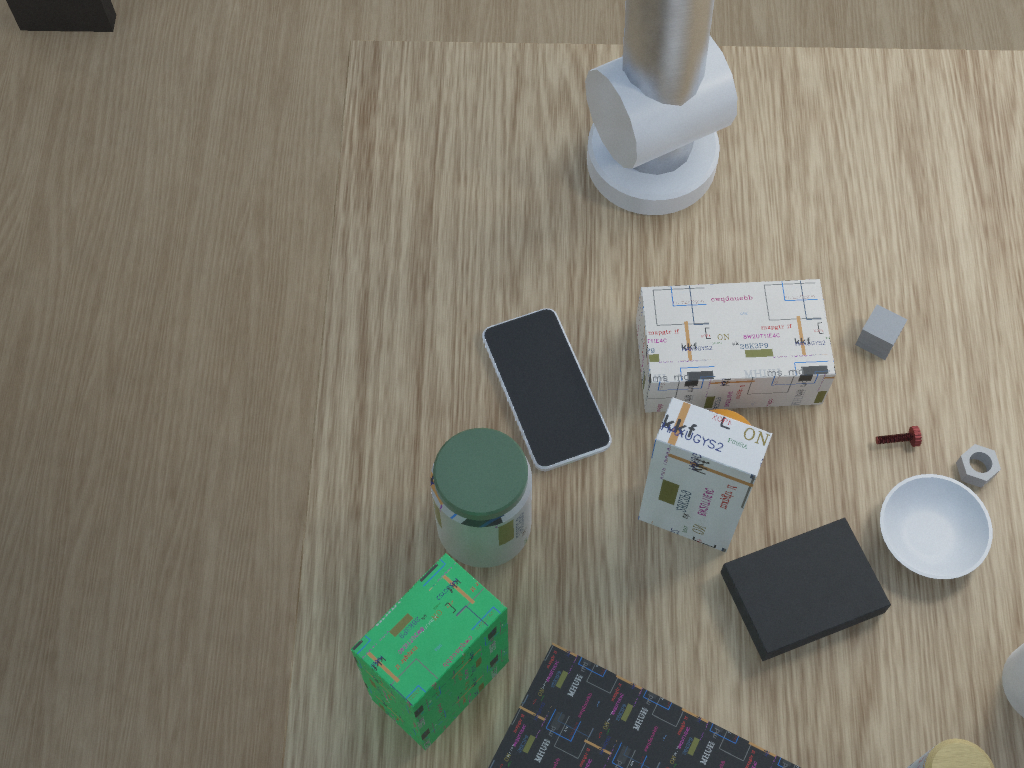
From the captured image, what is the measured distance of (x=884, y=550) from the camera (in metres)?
1.26

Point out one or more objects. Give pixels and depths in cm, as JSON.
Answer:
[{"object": "jar", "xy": [482, 497], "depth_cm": 114.4}, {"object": "box", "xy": [701, 474], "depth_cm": 113.2}]

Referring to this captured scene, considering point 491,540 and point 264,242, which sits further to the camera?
point 264,242

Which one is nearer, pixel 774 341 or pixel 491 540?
pixel 491 540

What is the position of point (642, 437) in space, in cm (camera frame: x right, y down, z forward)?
(12.2, 5.0, 130.8)

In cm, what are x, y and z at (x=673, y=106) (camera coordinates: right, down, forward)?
(15.0, -25.8, 130.0)

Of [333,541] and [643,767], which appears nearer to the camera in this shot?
[643,767]

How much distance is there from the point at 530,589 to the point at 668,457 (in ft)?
0.66

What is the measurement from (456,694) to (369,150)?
59.8 centimetres

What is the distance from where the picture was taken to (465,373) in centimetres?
133.9

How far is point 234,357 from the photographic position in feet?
7.00

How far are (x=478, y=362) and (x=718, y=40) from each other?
49.53 inches

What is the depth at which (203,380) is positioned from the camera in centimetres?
211.8

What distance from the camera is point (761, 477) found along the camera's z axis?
1290mm

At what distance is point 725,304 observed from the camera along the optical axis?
4.252 feet

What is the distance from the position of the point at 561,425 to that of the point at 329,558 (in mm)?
246

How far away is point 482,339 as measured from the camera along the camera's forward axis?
4.444ft

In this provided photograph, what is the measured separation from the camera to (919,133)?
1.46 meters
